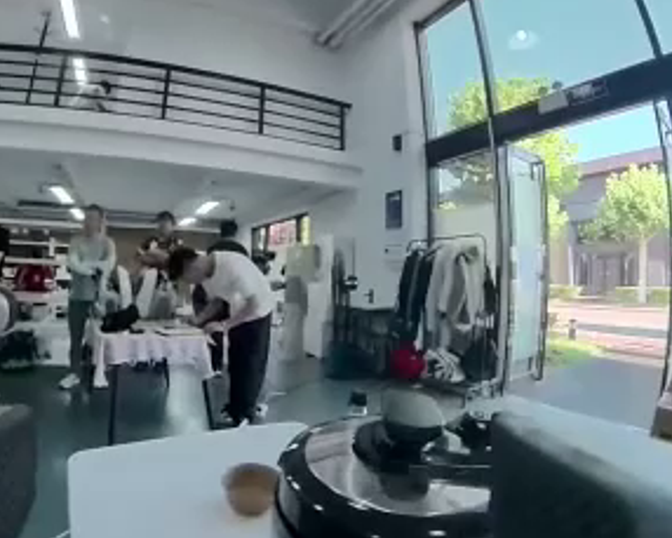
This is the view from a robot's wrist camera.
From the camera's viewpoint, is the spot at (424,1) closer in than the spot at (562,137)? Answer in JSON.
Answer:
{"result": false}
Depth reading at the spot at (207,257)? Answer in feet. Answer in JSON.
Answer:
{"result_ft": 8.3}
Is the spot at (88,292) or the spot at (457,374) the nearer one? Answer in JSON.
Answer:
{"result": "spot at (88,292)"}
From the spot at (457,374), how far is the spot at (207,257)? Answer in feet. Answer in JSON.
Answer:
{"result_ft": 9.8}
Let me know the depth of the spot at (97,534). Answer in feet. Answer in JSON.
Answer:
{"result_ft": 1.5}
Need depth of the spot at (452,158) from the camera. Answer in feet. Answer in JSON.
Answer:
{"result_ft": 15.1}
